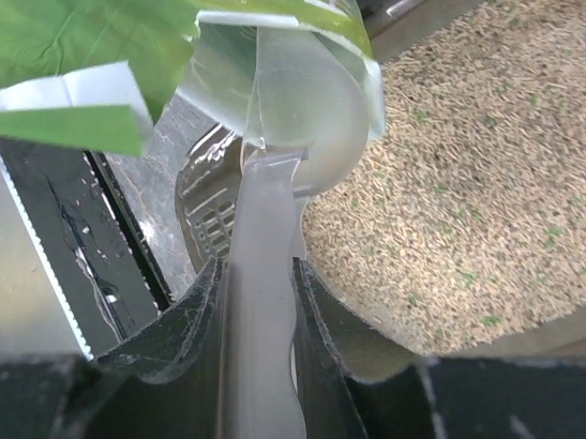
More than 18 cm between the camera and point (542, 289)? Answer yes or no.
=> Yes
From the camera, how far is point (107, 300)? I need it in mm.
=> 497 mm
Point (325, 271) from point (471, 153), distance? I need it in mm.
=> 150 mm
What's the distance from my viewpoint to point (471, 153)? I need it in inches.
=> 13.5 in
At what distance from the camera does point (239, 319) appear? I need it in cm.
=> 12.9 cm
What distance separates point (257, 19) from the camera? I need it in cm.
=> 18.3 cm
